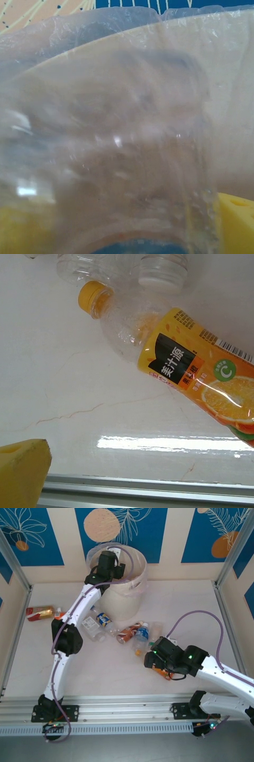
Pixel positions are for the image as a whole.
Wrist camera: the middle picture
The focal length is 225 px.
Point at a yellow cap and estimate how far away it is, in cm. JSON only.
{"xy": [93, 297], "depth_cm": 19.4}
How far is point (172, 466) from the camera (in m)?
0.233
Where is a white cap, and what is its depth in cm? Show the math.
Pixel: (161, 263)
Edge pixels: (140, 268), (183, 283)
Size in the image = sqrt((183 - 140)^2 + (283 - 268)^2) = 46 px
True size: about 3.8 cm
Depth = focal length * true size / size in the image = 225 * 3.8 / 46 = 18.6 cm
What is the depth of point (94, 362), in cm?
24.6
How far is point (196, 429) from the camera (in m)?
0.224
